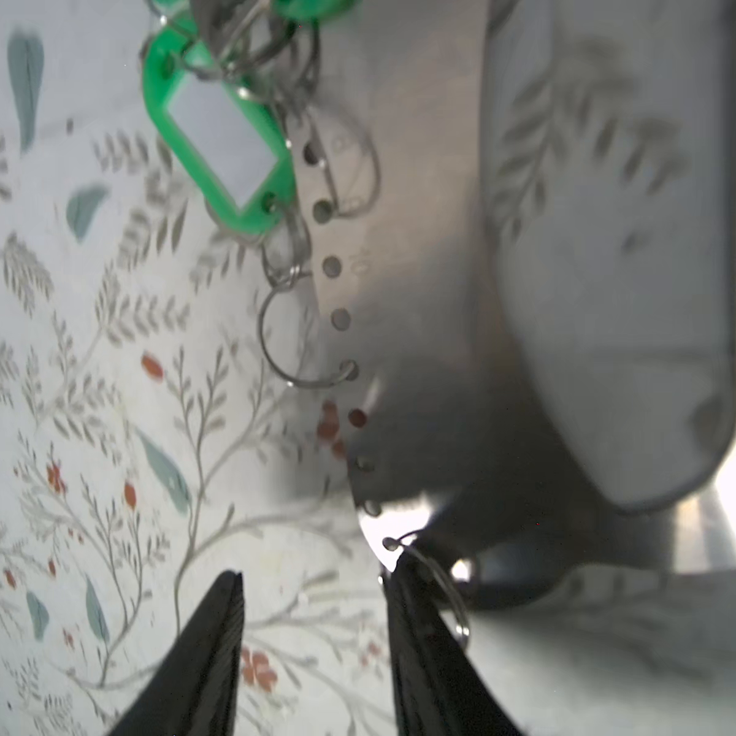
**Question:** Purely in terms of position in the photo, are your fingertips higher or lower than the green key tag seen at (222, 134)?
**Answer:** lower

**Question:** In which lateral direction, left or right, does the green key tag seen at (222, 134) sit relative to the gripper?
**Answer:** left

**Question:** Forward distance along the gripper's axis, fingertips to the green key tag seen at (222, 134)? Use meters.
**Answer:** 0.044 meters

